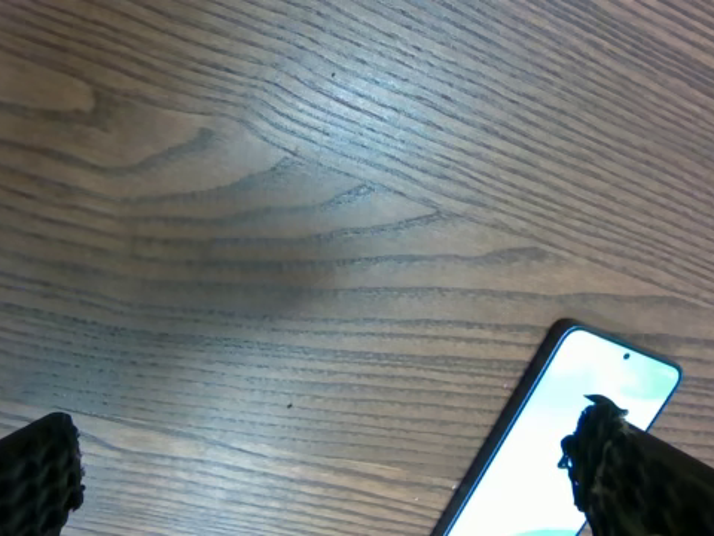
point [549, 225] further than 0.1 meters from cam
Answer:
yes
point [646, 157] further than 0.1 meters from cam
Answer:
yes
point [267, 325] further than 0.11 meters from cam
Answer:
yes
